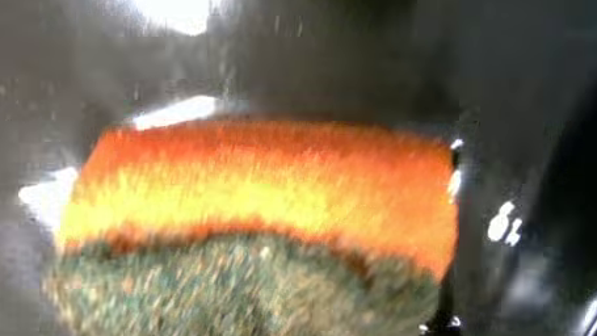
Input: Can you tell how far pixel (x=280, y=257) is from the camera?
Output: 0.063m
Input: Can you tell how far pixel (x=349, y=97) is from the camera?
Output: 0.070m
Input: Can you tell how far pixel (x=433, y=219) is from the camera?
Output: 0.067m
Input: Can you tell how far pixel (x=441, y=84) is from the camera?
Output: 0.068m
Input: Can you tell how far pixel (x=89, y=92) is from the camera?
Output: 0.071m
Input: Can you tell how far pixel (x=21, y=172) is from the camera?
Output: 0.079m
